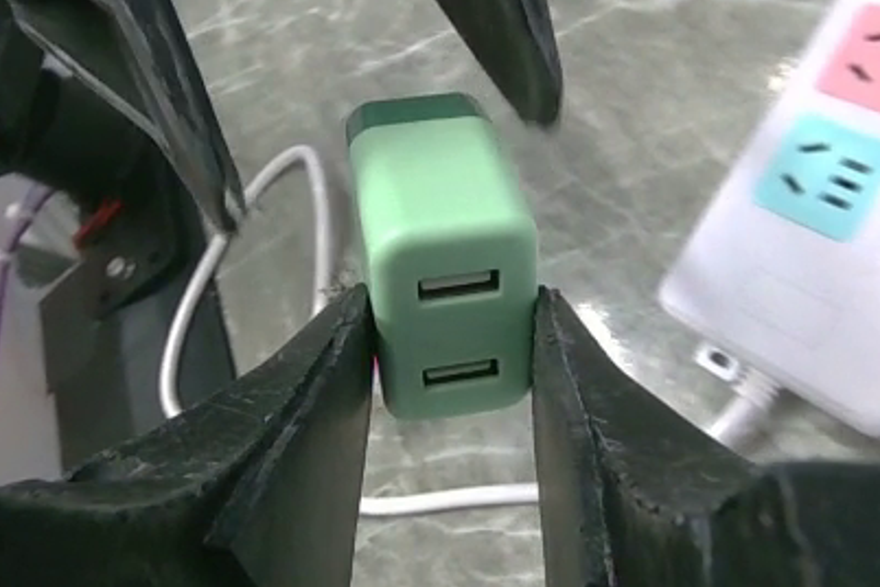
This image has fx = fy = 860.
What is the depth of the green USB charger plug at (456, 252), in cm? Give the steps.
Physical size: about 2.5 cm
Edge pixels: (365, 264), (536, 243)
Size in pixels = sqrt((536 - 365)^2 + (264 - 243)^2) = 172 px
Depth = focal length * physical size / size in pixels = 860 * 2.5 / 172 = 12.5 cm
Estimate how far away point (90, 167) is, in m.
0.477
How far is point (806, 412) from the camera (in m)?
0.271
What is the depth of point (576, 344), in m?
0.114
